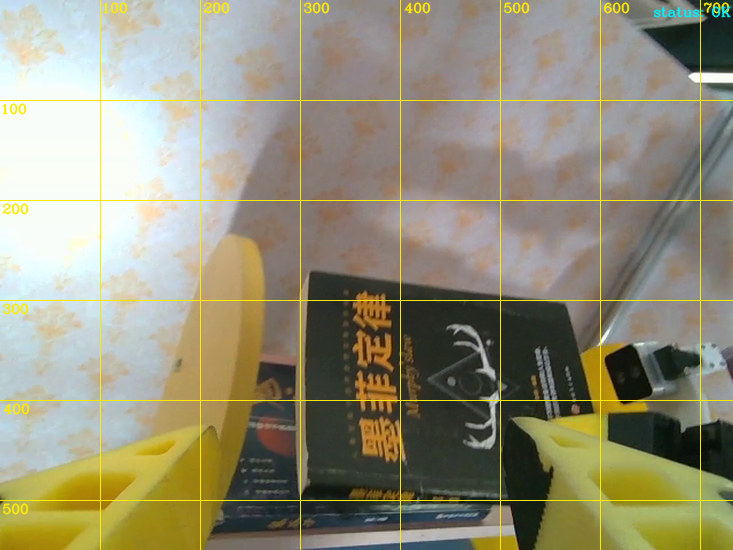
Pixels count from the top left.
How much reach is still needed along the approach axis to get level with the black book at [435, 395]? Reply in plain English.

Approximately 161 mm.

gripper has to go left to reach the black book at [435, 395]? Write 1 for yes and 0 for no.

0

